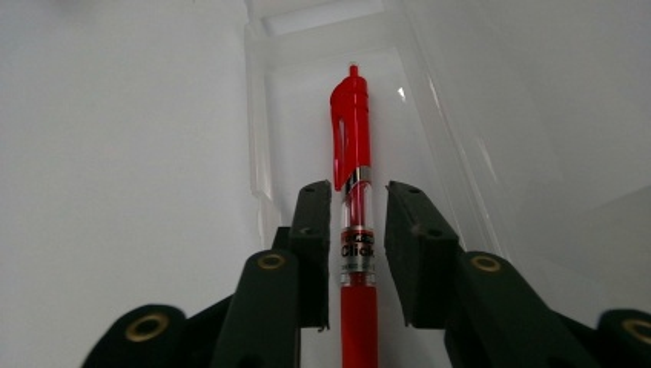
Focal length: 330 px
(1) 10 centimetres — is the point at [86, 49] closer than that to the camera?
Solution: no
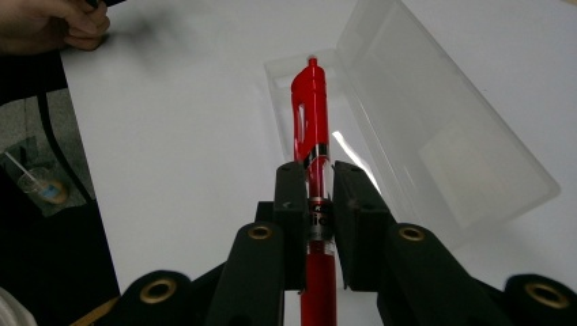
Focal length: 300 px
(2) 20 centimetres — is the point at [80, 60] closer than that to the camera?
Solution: no
